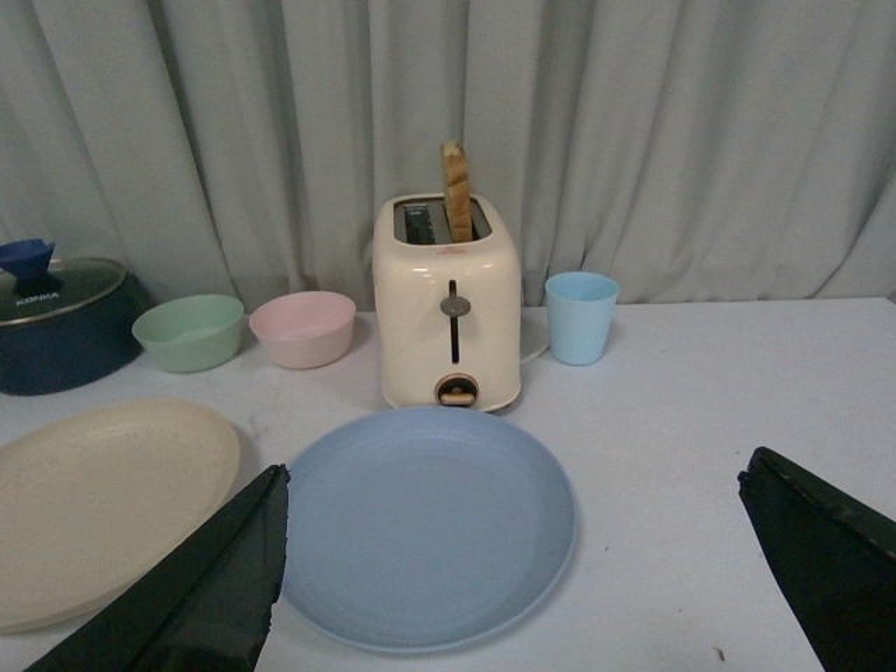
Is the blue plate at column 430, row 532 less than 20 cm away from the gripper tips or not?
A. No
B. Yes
A.
